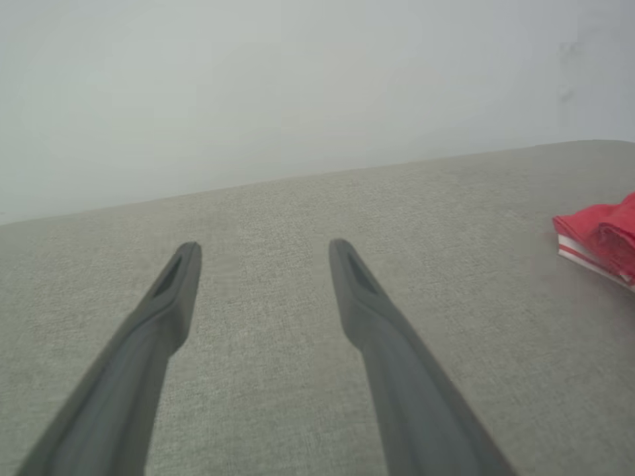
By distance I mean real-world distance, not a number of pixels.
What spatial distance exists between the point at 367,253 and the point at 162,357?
0.213 meters

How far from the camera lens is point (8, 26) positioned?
0.373m

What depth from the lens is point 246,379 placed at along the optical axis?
18.2cm

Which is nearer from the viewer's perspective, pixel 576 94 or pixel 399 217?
pixel 399 217

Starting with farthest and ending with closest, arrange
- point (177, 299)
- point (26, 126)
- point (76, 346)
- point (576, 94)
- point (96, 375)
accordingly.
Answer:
point (576, 94)
point (26, 126)
point (76, 346)
point (177, 299)
point (96, 375)

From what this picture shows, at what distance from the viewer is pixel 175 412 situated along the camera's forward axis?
0.166 metres

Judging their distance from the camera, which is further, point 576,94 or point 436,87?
point 576,94

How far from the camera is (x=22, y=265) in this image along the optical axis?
0.884 feet

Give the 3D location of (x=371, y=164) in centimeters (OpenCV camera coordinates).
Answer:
(10.4, -14.3, 63.5)

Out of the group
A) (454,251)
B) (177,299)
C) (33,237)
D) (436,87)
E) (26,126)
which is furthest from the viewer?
(436,87)

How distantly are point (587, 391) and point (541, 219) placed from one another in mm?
174

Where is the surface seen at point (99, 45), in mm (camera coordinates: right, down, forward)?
(-313, -280, 417)

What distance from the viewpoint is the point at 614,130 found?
2.436ft

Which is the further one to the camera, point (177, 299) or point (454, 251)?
point (454, 251)

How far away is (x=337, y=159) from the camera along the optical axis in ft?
2.001

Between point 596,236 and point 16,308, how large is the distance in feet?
1.436

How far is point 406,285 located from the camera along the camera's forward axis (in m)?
0.243

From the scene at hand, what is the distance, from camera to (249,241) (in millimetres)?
290

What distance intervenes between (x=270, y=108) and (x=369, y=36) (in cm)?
19.4

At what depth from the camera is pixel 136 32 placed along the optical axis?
42.2 cm

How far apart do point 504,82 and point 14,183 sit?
2.933 feet

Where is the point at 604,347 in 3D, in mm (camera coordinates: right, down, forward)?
(171, 65, 205)

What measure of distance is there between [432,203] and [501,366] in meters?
0.185
